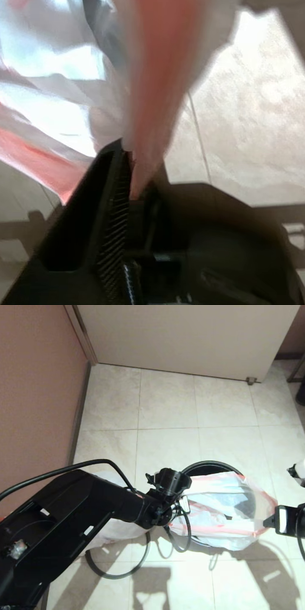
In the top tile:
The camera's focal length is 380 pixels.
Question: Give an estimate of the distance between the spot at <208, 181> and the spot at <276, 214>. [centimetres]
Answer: approximately 14.0 centimetres

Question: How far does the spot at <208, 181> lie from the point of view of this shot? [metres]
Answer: approximately 0.638 metres

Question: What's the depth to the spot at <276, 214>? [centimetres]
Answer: approximately 65.4 centimetres

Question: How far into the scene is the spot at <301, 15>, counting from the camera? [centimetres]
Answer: approximately 45.2 centimetres

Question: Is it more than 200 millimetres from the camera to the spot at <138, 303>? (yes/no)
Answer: yes

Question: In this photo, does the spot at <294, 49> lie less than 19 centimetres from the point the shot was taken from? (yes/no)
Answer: no

